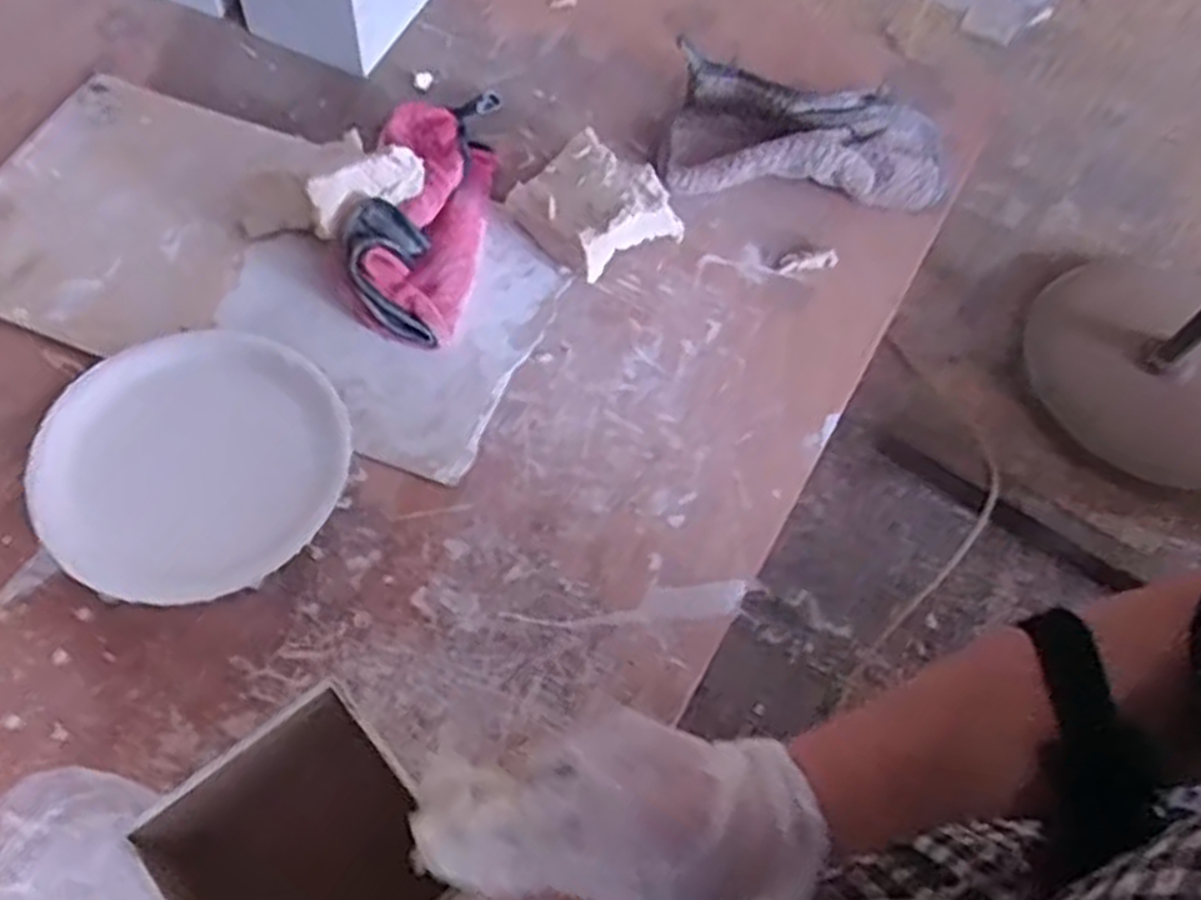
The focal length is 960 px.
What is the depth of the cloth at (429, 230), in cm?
68.5
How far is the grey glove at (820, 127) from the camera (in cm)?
73.7
